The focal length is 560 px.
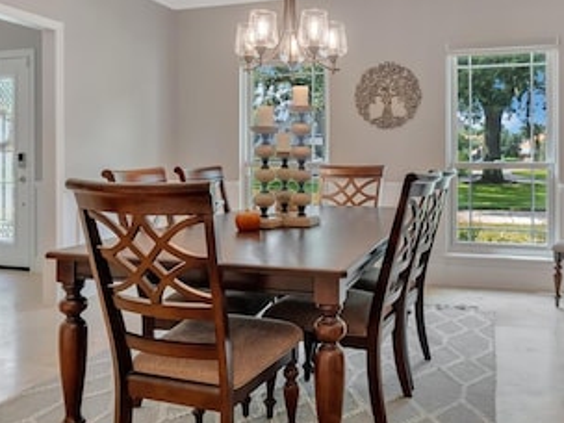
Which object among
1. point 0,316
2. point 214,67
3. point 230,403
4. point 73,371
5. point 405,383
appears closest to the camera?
point 230,403

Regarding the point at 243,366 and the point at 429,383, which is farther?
the point at 429,383

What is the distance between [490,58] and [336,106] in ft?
4.34

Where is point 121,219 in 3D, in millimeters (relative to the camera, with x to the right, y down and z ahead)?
(-439, 16, 1620)

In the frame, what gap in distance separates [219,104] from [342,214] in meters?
2.56

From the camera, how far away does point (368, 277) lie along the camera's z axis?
8.84 feet

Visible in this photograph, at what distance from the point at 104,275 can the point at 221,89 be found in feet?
12.0

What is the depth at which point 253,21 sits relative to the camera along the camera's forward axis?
2813 millimetres

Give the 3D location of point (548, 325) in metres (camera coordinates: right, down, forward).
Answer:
(1.65, 0.70, 3.41)

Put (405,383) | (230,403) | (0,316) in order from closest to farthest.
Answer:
(230,403) → (405,383) → (0,316)

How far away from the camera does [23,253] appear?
18.0 feet

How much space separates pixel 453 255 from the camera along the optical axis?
178 inches

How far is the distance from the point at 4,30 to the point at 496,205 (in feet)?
15.6

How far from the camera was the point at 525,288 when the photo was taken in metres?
4.29

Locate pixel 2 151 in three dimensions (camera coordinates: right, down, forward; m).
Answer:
(-2.60, -0.59, 5.52)

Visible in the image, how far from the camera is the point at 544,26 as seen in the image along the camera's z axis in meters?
4.06

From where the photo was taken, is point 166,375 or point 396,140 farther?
point 396,140

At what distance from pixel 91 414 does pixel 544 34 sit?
3884 mm

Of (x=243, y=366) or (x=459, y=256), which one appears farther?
(x=459, y=256)

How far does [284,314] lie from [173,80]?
3.58m

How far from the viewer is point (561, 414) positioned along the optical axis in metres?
2.28

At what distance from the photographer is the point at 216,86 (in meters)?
5.17

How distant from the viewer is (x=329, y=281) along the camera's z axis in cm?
160
